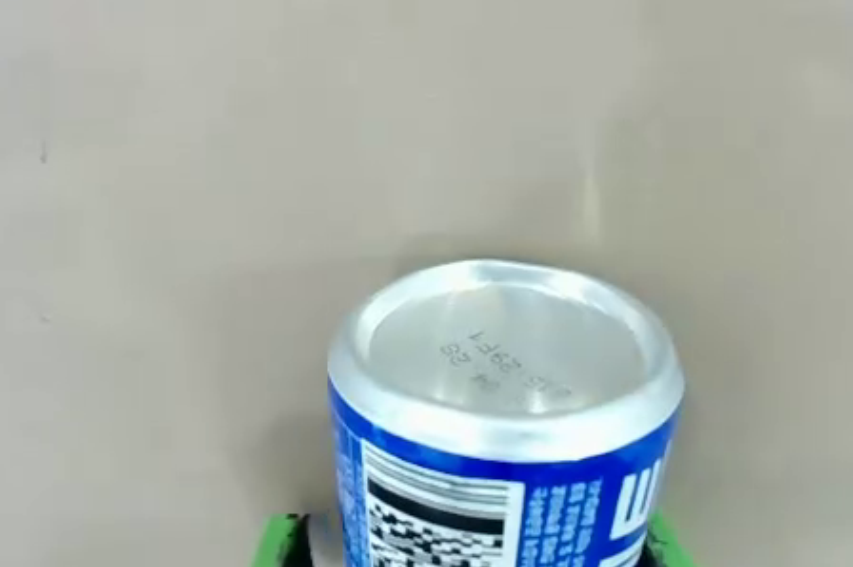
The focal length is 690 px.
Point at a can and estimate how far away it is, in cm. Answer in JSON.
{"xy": [507, 392], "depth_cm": 9.3}
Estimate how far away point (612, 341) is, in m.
0.096
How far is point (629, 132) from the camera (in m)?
0.104
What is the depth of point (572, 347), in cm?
9.6
